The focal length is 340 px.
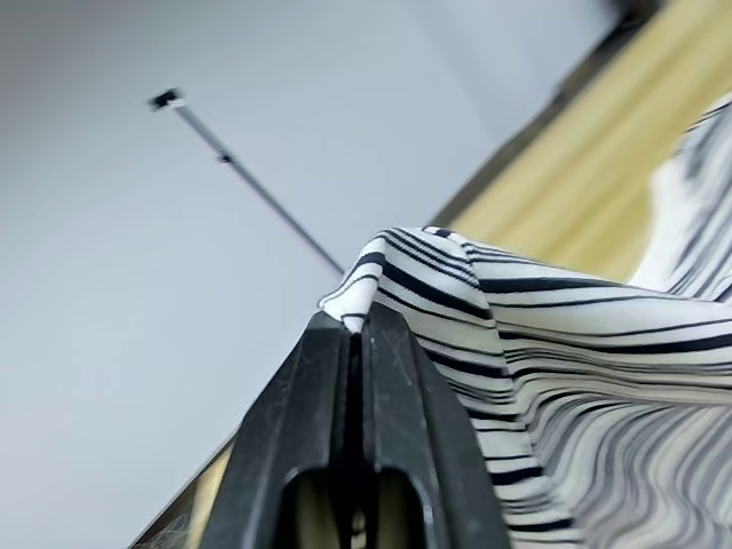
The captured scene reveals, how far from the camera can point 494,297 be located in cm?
11.4

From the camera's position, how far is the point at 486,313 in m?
0.117

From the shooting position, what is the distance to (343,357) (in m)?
0.069

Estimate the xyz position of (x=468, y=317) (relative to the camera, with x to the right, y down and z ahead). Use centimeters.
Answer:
(3.3, 0.8, 11.5)

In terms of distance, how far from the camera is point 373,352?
6.9 centimetres

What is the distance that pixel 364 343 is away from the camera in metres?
0.072

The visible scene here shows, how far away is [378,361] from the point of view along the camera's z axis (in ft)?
0.222

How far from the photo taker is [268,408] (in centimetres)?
6.1

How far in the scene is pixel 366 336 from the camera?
74 millimetres

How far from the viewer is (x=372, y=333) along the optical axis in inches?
2.95
